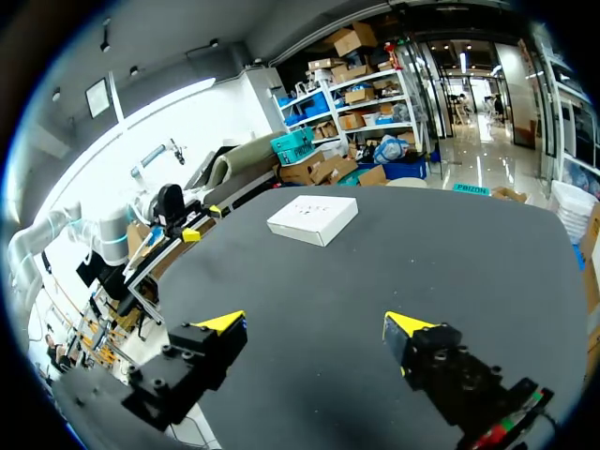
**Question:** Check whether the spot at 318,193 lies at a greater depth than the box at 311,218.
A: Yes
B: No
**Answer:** A

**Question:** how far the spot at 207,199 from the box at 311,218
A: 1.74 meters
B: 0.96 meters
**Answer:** A

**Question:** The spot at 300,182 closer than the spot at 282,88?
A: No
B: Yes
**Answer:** B

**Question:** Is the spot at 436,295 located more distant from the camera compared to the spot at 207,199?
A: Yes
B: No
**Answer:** B

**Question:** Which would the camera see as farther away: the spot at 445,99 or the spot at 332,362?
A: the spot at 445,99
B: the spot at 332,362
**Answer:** A

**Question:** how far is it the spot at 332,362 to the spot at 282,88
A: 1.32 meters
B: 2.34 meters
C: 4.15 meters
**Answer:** C

